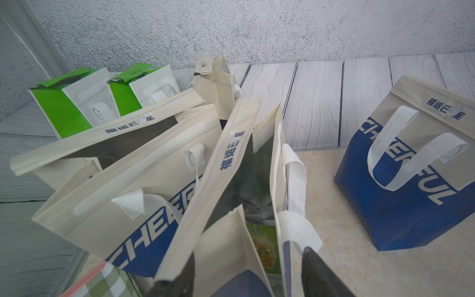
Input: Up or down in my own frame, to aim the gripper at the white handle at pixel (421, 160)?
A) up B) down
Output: B
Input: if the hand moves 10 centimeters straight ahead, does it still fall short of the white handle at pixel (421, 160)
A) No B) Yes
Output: B
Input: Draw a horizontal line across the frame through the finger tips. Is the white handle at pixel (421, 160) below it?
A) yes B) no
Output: B
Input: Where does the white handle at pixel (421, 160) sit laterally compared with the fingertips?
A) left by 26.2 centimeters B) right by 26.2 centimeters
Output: B
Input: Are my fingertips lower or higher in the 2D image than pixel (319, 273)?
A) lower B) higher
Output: B
